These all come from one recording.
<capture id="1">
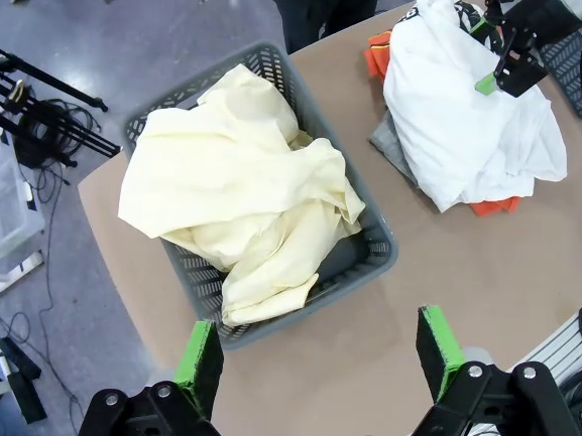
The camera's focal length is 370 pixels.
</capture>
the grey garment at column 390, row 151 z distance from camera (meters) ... 0.49
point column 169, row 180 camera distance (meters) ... 0.36
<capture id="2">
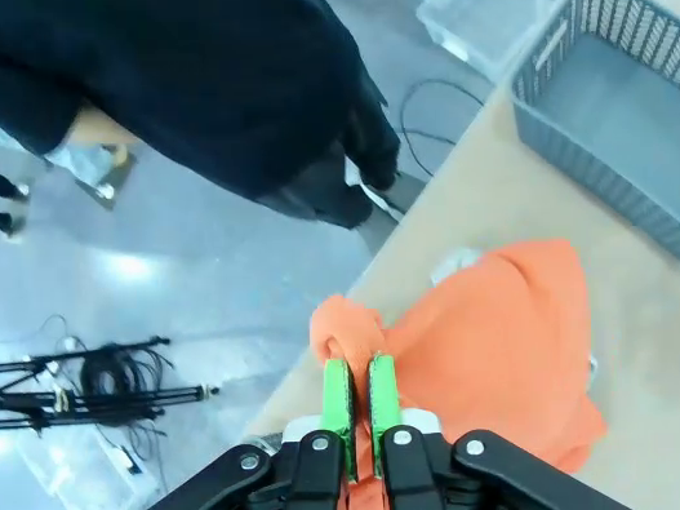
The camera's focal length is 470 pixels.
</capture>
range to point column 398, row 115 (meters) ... 1.57
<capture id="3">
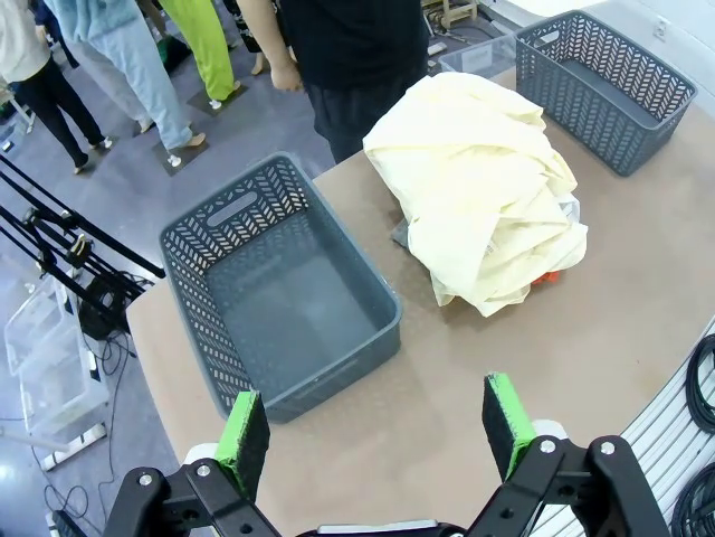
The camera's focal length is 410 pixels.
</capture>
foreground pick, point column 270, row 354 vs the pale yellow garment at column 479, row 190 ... pale yellow garment at column 479, row 190
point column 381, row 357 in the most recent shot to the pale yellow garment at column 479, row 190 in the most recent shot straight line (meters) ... 0.22
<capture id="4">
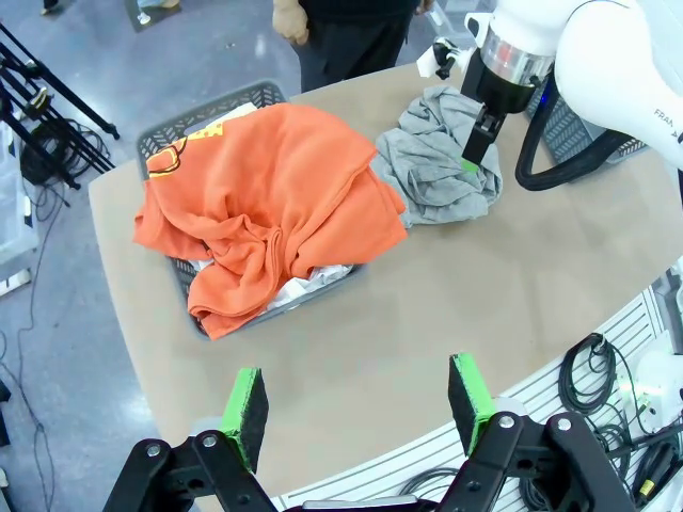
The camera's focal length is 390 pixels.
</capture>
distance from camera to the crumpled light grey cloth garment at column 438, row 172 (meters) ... 0.58
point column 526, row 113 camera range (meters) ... 0.66
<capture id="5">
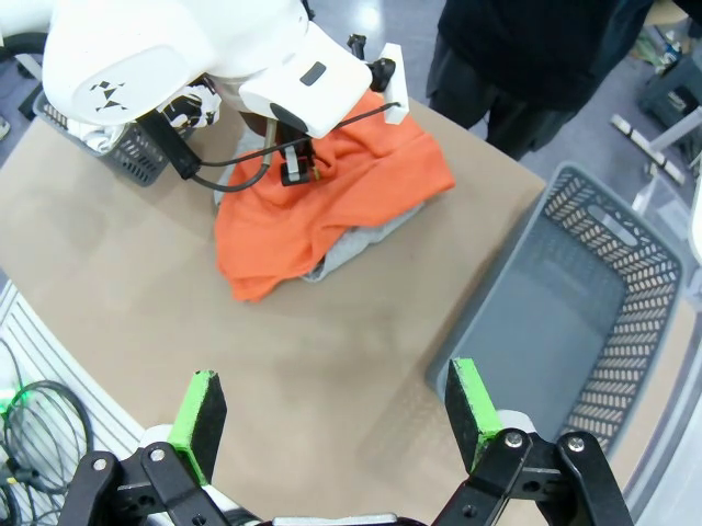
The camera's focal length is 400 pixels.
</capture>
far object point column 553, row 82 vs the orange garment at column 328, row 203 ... point column 553, row 82
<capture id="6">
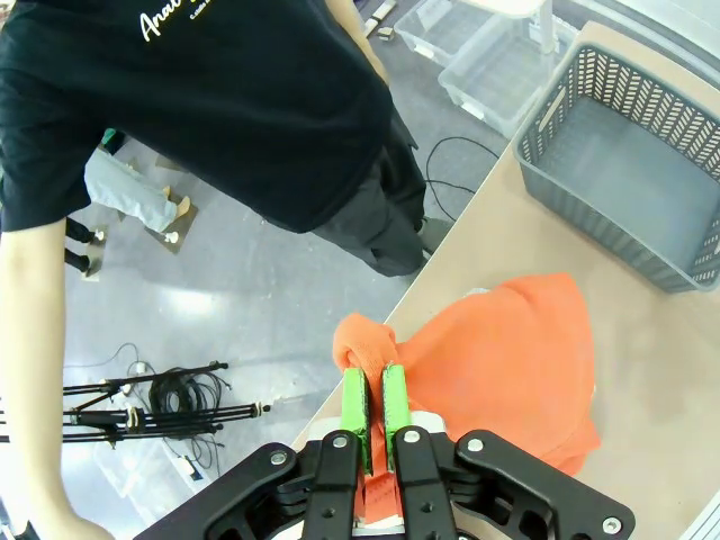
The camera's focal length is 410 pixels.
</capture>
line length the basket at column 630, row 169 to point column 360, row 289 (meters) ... 1.18
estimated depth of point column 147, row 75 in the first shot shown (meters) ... 1.50
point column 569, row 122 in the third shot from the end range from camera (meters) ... 0.56
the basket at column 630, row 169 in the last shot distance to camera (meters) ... 0.49
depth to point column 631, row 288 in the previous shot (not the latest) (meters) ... 0.48
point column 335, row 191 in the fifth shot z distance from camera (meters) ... 0.44
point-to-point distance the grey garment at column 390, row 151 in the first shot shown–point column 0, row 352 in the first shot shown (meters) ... 2.05
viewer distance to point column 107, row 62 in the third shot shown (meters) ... 1.79
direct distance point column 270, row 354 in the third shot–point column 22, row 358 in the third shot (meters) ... 1.97
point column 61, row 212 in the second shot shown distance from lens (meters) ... 2.13
